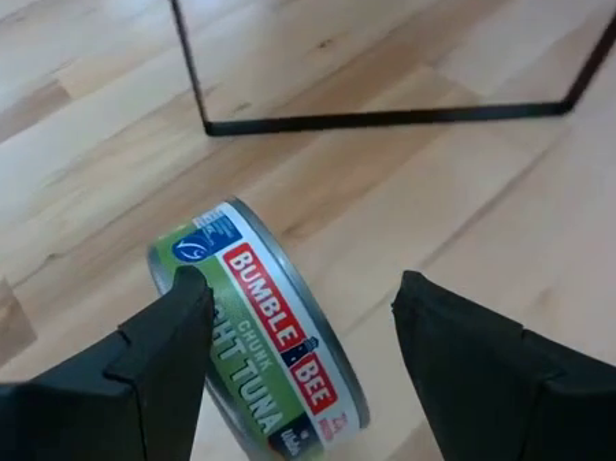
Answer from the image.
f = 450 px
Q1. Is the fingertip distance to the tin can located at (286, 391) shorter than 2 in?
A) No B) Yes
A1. B) Yes

